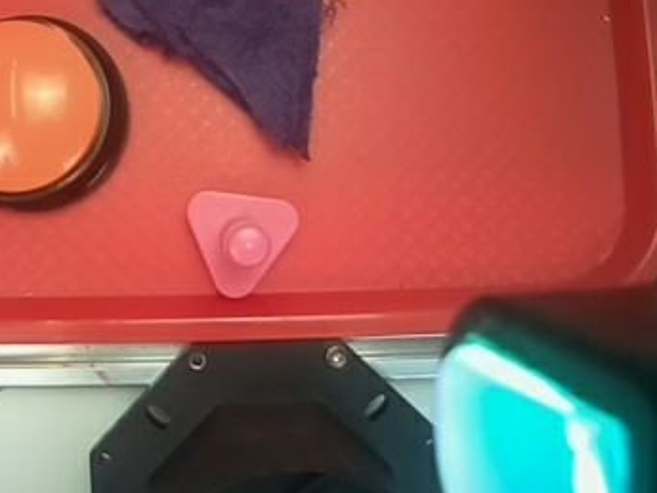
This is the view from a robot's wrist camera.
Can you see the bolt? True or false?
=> True.
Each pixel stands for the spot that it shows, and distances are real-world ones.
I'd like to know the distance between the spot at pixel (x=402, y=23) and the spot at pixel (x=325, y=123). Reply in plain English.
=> It comes to 5.9 centimetres.
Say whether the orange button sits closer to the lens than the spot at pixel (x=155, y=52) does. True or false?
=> True.
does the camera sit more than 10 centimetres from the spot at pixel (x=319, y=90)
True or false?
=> True.
